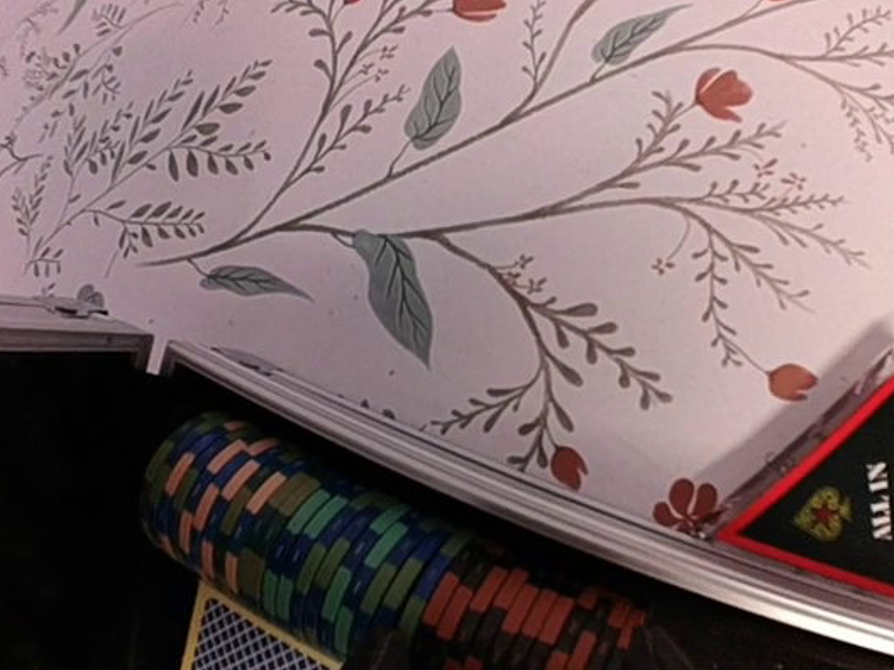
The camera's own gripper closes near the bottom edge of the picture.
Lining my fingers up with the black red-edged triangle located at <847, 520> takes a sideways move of 7.4cm right.
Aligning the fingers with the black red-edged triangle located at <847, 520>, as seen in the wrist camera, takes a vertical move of 0.7cm up.
